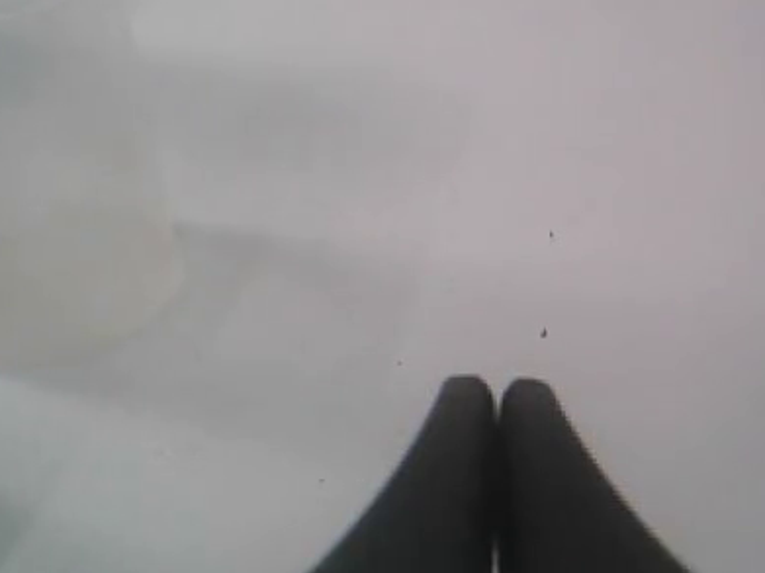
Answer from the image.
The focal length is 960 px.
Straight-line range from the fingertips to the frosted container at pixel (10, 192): 210 millimeters.
